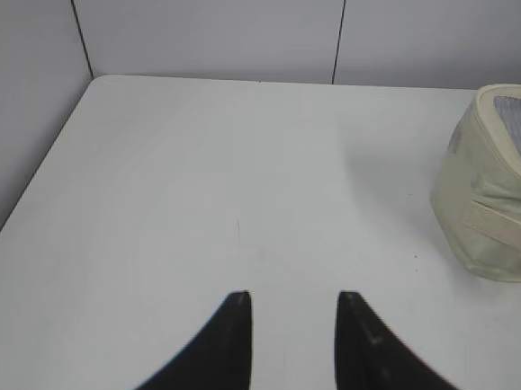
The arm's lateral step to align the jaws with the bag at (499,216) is 18.6 cm to the right.
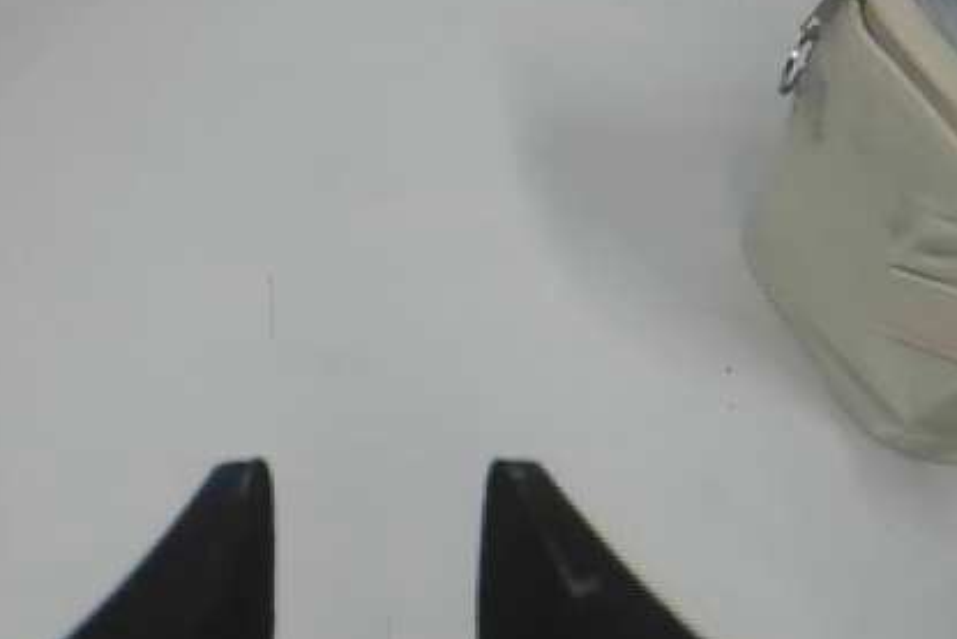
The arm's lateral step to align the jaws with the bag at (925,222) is 18.7 cm to the right.
